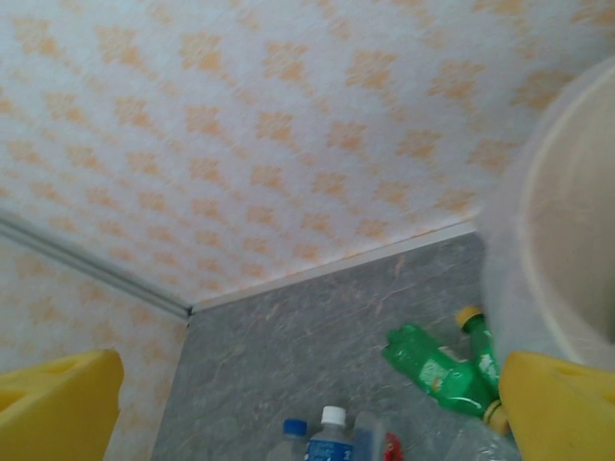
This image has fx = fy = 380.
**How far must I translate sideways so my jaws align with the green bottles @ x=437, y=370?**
That's 0.141 m right.

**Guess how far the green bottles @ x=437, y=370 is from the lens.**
I'd estimate 0.419 m.

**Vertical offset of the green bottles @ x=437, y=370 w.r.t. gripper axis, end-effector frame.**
Around 0.255 m down, I think.

